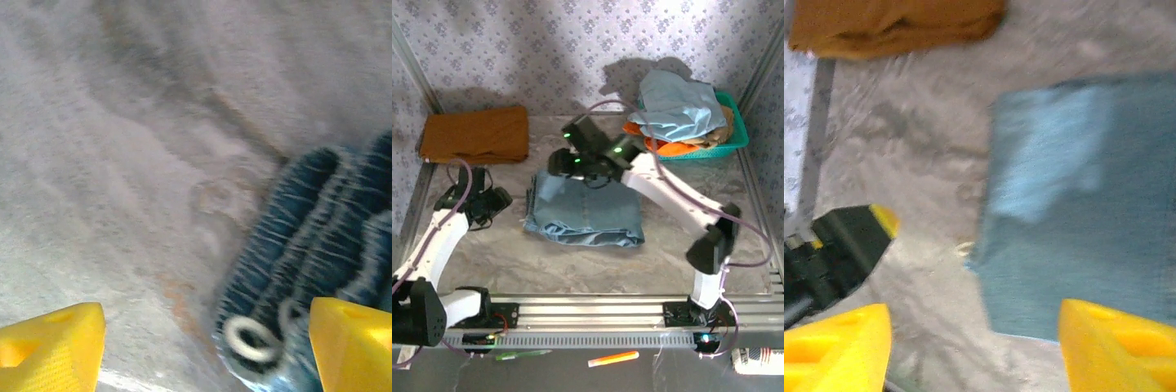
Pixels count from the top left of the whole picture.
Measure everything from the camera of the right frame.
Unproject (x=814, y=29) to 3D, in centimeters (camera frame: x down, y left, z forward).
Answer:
(-26.2, 26.0, 49.0)

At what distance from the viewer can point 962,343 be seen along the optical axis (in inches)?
15.64

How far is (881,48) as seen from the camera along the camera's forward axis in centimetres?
45.8

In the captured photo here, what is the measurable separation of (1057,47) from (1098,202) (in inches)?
7.36

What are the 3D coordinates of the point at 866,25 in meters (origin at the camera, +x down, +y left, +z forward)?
(-0.241, 0.161, 0.442)

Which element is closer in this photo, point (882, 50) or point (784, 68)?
point (882, 50)

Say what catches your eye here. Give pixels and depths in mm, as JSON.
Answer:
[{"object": "denim", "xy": [1109, 204], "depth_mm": 275}]

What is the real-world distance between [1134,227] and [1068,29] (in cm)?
22.5

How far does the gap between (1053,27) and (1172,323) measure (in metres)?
0.31

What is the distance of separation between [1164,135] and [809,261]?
0.30 metres

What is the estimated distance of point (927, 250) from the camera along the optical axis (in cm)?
43.1

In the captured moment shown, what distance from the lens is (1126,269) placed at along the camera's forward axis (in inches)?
10.55

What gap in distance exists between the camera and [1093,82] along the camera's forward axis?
1.079 feet

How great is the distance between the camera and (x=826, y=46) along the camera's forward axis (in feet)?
1.61

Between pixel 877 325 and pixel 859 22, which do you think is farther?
pixel 859 22

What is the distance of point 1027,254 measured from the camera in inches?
11.50

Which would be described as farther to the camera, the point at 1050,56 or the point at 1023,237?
the point at 1050,56

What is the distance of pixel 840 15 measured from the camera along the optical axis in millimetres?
466
